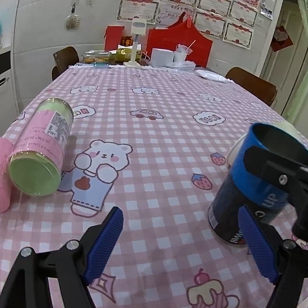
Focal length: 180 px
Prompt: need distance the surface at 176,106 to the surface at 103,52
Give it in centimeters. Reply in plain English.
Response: The real-world distance between the surface at 176,106 and the surface at 103,52 is approximately 60.4 cm.

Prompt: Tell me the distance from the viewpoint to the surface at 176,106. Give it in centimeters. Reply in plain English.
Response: From the viewpoint of this photo, the surface at 176,106 is 42.1 cm away.

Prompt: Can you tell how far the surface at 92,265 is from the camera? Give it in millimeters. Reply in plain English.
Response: From the viewpoint of this photo, the surface at 92,265 is 66 mm away.

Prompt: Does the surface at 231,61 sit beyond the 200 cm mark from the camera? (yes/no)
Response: No.

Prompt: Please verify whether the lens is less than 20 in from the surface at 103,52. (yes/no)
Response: No.

